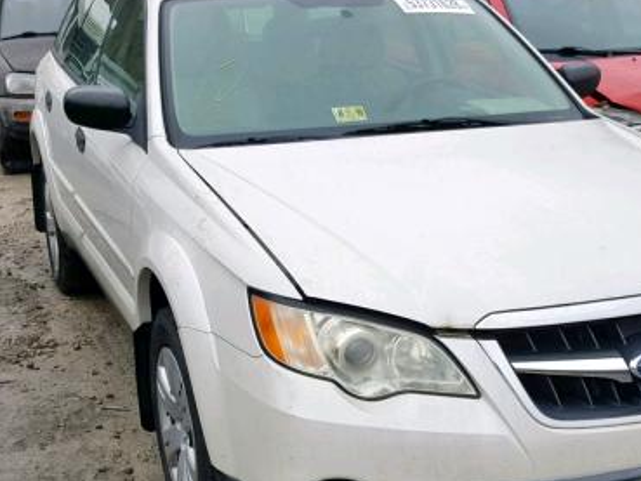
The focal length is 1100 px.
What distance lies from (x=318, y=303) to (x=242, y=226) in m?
0.43

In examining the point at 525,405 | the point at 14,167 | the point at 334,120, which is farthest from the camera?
the point at 14,167

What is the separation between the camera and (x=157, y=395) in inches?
138

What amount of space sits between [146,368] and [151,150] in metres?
0.72

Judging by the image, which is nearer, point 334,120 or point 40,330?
point 334,120

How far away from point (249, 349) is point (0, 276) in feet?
13.4

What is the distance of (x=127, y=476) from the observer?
3898mm

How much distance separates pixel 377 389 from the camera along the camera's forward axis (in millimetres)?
2585

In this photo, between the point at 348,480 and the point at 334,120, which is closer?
the point at 348,480

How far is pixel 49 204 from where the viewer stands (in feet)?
19.0

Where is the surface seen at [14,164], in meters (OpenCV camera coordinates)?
(-2.52, -0.63, 9.28)

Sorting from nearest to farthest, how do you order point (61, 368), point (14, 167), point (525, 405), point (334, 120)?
point (525, 405) → point (334, 120) → point (61, 368) → point (14, 167)

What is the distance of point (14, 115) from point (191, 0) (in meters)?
5.01

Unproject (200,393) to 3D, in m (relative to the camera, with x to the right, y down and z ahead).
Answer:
(-0.32, 0.40, 2.92)

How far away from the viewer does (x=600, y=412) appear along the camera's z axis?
101 inches

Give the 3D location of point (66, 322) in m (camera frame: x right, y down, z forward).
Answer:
(-1.27, 0.41, 5.59)

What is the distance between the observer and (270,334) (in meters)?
2.69

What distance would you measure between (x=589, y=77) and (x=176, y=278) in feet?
7.82

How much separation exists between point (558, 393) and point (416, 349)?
0.35 meters

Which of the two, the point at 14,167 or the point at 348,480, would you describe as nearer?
the point at 348,480

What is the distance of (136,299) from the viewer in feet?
12.2

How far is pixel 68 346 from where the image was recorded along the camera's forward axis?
5244mm

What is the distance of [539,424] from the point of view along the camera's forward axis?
2.50m
